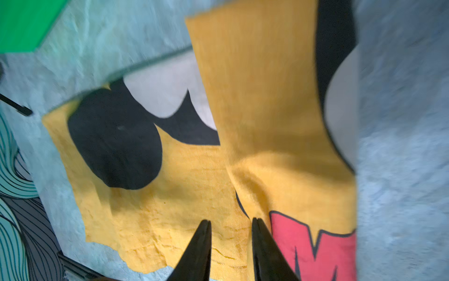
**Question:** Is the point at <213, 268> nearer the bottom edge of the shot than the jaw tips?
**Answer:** yes

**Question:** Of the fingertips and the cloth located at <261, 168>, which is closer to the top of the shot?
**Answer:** the cloth located at <261, 168>

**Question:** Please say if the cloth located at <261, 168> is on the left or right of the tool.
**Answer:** right

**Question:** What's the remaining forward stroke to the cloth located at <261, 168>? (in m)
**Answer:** 0.049

